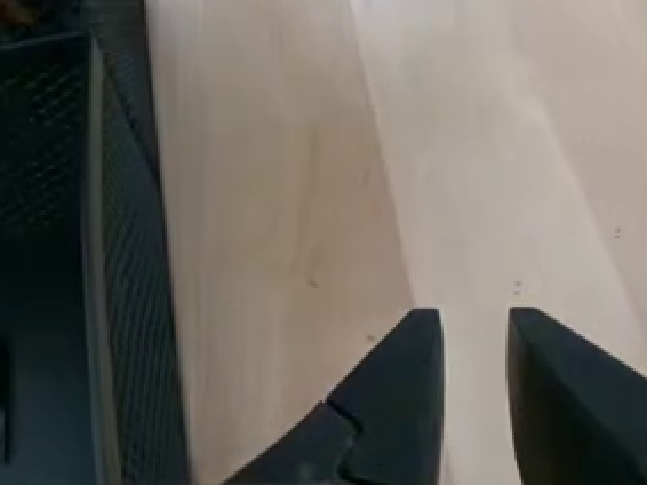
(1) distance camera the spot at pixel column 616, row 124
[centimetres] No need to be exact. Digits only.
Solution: 19
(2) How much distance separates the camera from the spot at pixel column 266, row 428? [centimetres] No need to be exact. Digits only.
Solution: 15
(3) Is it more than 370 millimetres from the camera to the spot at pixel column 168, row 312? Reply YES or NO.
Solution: NO
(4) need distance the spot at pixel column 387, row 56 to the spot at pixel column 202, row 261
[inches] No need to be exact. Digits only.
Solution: 3
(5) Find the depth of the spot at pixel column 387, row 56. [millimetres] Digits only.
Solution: 220
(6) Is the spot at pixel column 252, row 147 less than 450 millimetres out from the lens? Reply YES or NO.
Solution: YES
